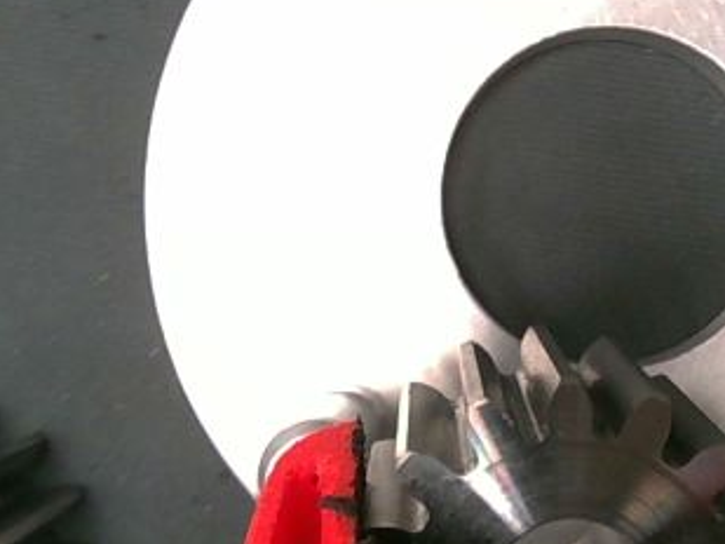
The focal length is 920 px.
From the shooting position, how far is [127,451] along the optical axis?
0.492 feet

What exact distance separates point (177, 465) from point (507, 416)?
0.255ft

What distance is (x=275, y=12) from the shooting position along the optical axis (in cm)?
13.5

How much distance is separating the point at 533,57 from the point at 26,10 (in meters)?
0.079

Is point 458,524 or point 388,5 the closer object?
point 458,524

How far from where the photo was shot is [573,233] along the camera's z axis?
13.9 cm

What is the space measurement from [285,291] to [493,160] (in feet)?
0.121

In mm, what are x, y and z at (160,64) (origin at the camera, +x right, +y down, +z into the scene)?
(-32, -33, 148)

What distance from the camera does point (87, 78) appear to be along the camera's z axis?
148mm

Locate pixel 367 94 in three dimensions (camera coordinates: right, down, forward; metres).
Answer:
(0.001, -0.026, 0.135)

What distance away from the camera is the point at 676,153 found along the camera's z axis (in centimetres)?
14.0

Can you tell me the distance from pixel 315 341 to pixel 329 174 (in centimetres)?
2.4

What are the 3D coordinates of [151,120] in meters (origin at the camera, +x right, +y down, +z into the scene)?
(-0.033, -0.024, 0.148)

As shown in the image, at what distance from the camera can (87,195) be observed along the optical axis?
149 millimetres

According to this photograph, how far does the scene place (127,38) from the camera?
147 mm

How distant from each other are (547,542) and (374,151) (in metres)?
0.069

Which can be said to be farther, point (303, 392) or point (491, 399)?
point (303, 392)

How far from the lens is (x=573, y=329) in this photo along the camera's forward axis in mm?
139

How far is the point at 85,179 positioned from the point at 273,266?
3.6cm

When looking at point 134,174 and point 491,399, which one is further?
point 134,174

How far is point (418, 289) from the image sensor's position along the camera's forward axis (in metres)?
0.136
